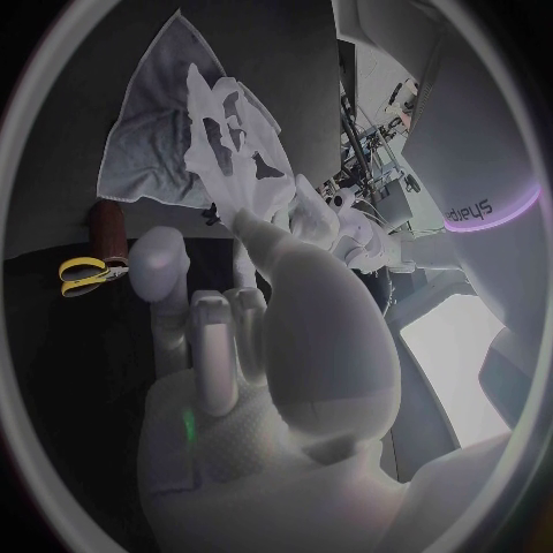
What's the camera's distance to point (158, 169)? Use a full sentence.
=> Point (158, 169) is at a depth of 22.6 centimetres.
What's the length of the vector from point (296, 112) to point (181, 145)? Use a full sentence.
=> As the crow flies, point (296, 112) to point (181, 145) is 25.2 centimetres.
How much further from the camera does point (327, 127) appear to be than point (181, 145)? Use a full sentence.
=> Along the depth axis, point (327, 127) lies beyond point (181, 145) by 12.9 centimetres.
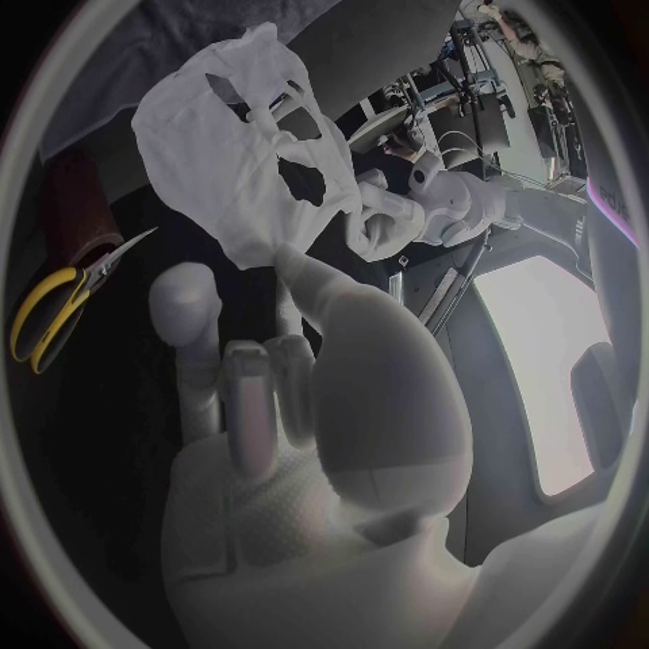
What's the camera's distance to point (298, 131)? Use a full sentence.
=> Point (298, 131) is at a depth of 43.0 centimetres.
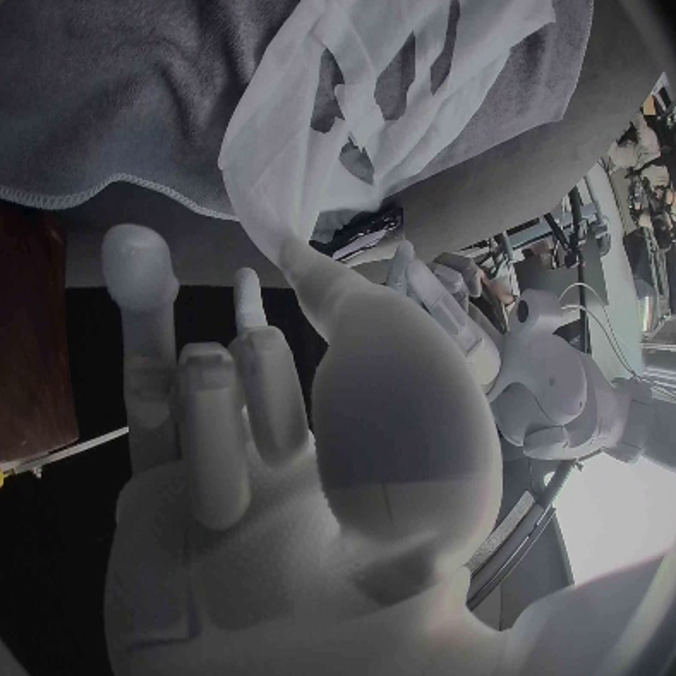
What's the camera's distance to point (352, 232)? Use a full sentence.
=> Point (352, 232) is at a depth of 23.8 centimetres.
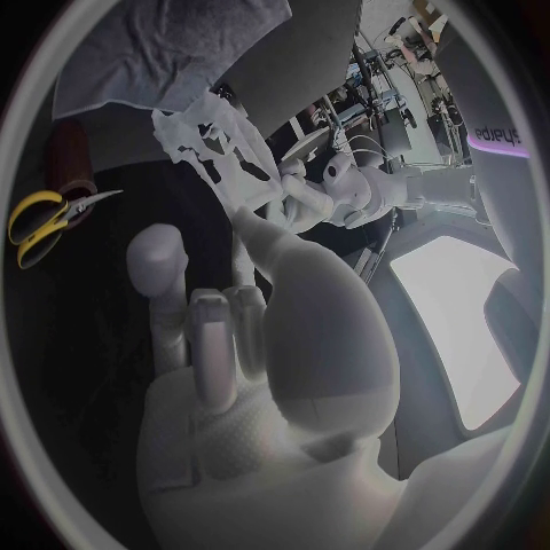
What's the camera's distance to point (295, 104)? Use a full sentence.
=> Point (295, 104) is at a depth of 44.7 centimetres.
